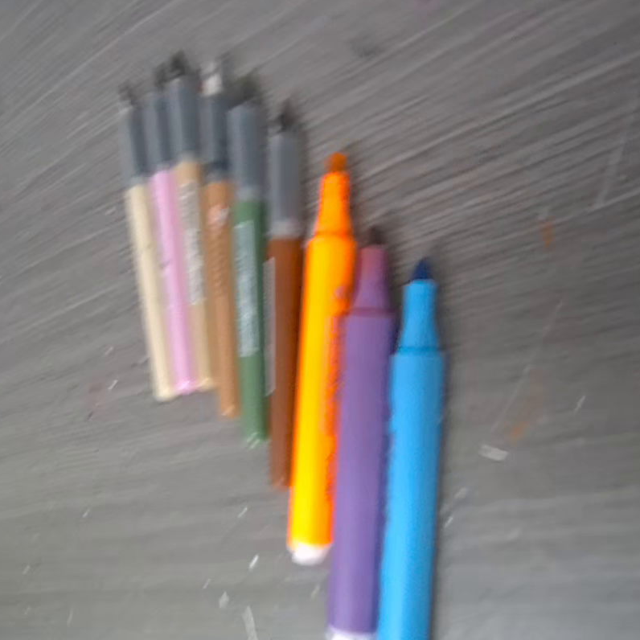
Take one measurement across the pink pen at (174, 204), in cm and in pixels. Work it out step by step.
Real size ≈ 12.6 cm
Endpoints: (159, 68), (195, 389)
Size in pixels = √((195 - 159)² + (389 - 68)²) = 323 px
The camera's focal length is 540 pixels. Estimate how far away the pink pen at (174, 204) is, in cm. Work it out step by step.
Depth = focal length × real size / size in pixels = 540 × 12.6 / 323 = 21.1 cm
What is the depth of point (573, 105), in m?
0.149
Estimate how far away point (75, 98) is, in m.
0.254
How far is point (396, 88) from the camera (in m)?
0.174
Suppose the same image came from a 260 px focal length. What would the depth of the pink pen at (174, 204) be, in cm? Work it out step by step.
Depth = focal length × real size / size in pixels = 260 × 12.6 / 323 = 10.1 cm
